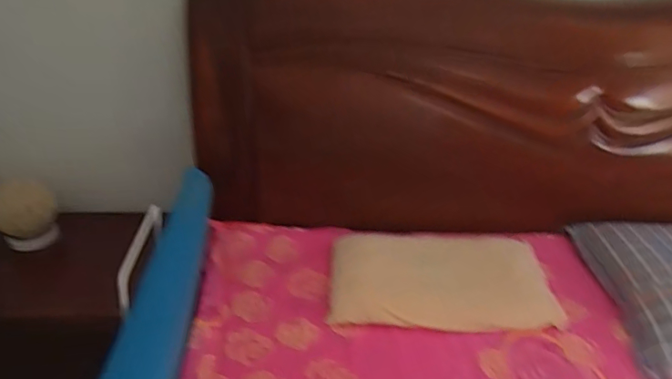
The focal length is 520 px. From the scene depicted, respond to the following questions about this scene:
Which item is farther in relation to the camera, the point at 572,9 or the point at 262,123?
the point at 262,123

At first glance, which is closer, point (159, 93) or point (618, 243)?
point (618, 243)

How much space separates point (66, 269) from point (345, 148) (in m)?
0.751

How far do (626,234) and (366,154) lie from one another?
655 mm

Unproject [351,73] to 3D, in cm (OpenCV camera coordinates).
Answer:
(3.7, -27.2, 122.0)

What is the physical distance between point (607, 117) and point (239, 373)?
3.246ft

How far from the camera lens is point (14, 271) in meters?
1.290

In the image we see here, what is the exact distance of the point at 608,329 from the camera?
108.6 cm

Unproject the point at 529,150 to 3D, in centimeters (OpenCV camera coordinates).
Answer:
(47.6, -9.5, 128.1)

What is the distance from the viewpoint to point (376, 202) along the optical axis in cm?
141.9

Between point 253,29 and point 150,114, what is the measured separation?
0.492 m

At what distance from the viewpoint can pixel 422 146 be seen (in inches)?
52.54

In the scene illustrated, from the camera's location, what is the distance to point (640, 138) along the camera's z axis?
124.2 cm

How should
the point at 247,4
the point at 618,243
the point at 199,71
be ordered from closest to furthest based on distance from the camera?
1. the point at 247,4
2. the point at 618,243
3. the point at 199,71

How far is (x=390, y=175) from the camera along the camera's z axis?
1385 mm

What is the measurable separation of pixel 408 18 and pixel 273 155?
518 mm

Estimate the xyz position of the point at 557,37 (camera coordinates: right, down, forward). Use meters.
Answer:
(0.498, -0.341, 1.171)

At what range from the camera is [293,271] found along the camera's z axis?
3.913 feet

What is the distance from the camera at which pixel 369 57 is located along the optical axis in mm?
1187

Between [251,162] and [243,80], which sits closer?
[243,80]

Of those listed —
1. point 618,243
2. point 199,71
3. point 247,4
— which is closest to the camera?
point 247,4

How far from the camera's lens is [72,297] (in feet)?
3.830

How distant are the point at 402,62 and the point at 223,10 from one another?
41.6cm
